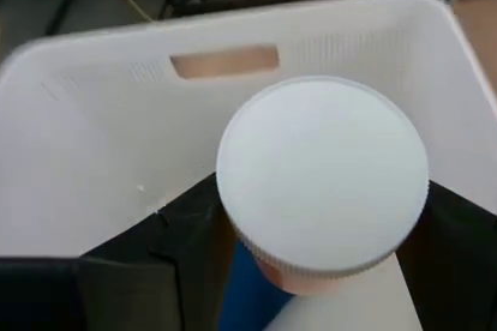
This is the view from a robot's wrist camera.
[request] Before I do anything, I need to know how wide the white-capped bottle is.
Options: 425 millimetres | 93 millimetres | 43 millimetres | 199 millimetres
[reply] 43 millimetres
